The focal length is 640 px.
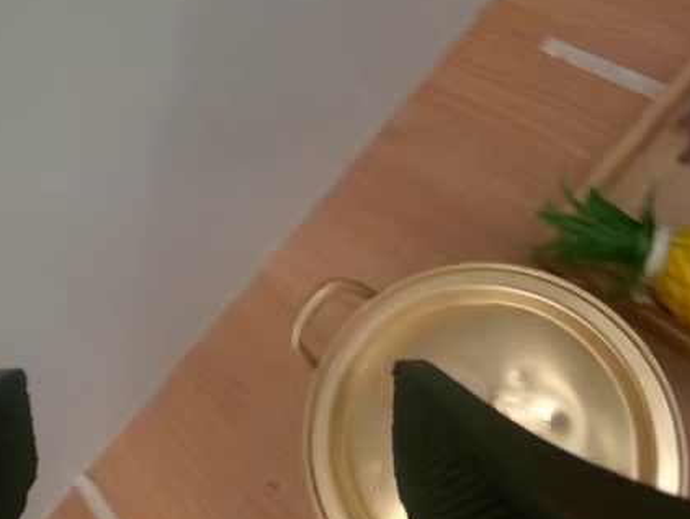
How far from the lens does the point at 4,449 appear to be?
0.10m

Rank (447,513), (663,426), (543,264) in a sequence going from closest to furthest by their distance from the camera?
1. (447,513)
2. (663,426)
3. (543,264)

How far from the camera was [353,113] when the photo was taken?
1.433ft

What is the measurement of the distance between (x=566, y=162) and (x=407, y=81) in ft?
0.41

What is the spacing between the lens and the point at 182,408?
443 mm

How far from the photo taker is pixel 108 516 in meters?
0.43

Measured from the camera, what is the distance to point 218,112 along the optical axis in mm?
347

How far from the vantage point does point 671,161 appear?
1.256ft

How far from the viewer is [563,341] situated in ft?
1.02

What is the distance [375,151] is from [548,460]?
1.306 ft

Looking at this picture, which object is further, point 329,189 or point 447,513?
point 329,189

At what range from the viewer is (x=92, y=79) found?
27.9 centimetres

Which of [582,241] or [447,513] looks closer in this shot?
[447,513]

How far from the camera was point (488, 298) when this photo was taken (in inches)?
12.97

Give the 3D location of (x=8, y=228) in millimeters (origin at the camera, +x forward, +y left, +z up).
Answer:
(291, 161, 15)

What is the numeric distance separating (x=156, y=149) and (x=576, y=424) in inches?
9.62

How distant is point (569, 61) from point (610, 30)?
0.03 m

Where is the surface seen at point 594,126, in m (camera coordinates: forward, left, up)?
(0.416, -0.157, 0.084)

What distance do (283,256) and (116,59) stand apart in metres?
0.21

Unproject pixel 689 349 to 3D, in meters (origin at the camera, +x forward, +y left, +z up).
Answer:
(0.337, -0.173, -0.045)

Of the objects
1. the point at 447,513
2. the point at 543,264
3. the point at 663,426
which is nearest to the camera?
the point at 447,513

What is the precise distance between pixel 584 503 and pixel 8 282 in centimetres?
31.0
